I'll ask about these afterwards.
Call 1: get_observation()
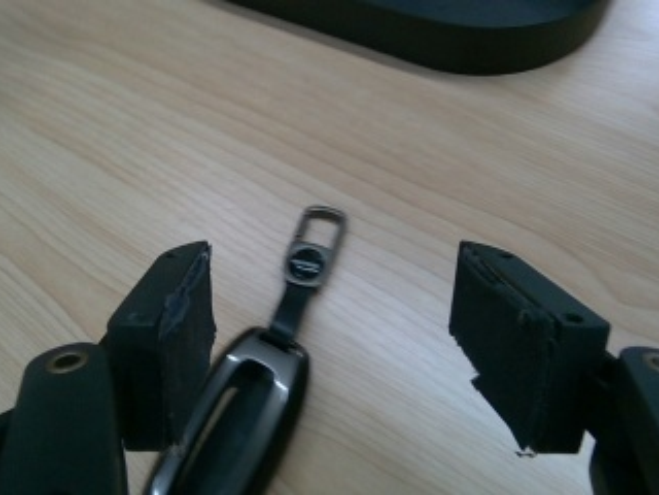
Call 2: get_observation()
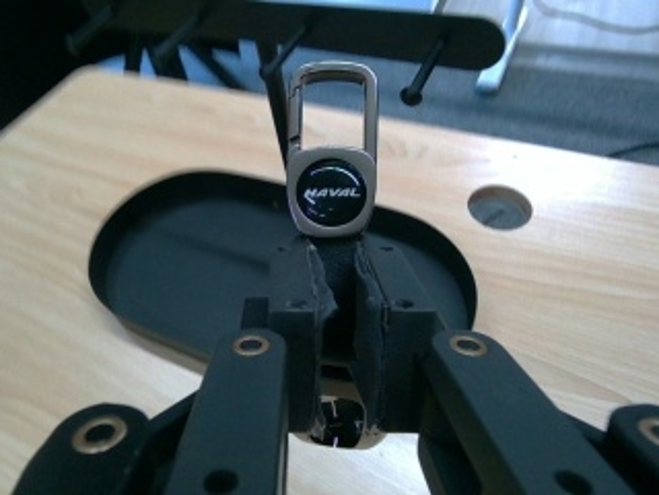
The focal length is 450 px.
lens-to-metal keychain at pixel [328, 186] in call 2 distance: 10.7 cm
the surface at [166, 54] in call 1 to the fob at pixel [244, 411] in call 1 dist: 23.2 cm
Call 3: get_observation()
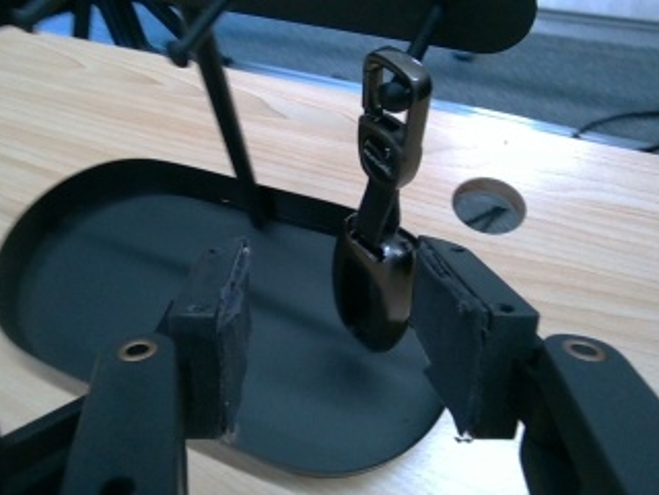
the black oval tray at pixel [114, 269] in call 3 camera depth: 30.0 cm
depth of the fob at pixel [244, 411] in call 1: 15.7 cm
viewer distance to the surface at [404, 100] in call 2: 17.7 cm
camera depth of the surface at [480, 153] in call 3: 35.2 cm
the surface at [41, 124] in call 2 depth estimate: 50.6 cm
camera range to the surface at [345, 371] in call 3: 26.1 cm
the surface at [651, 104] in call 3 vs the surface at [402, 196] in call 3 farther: the surface at [651, 104] in call 3
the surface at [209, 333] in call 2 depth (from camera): 32.6 cm
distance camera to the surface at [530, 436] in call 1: 7.5 cm
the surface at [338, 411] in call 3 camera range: 24.9 cm
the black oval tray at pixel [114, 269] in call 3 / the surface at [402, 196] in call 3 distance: 21.1 cm
